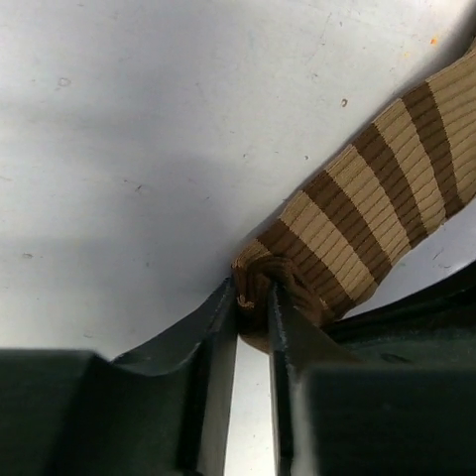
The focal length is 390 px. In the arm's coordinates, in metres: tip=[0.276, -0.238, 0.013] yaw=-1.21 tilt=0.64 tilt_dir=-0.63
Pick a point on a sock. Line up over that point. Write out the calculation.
Sock: at (473, 128)
Going straight down, the gripper lands at: (252, 286)
Error right in the picture ≈ 0.106 m
Error up in the picture ≈ 0.048 m
Picture right, in the arm's axes = (cos(yaw), sin(yaw)) = (cos(-1.21), sin(-1.21)) = (0.353, -0.936)
Picture up, in the arm's axes = (-sin(yaw), cos(yaw)) = (0.936, 0.353)
Move = error right × picture right + error up × picture up = 0.106 × (0.353, -0.936) + 0.048 × (0.936, 0.353) = (0.082, -0.082) m
Goal = tip + move = (0.276, -0.238) + (0.082, -0.082) = (0.358, -0.320) m
Distance to move = √(0.082² + (-0.082)²) = 0.116 m
Lined up before the move (within 0.02 m)? 0.116 ≥ 0.02, so no
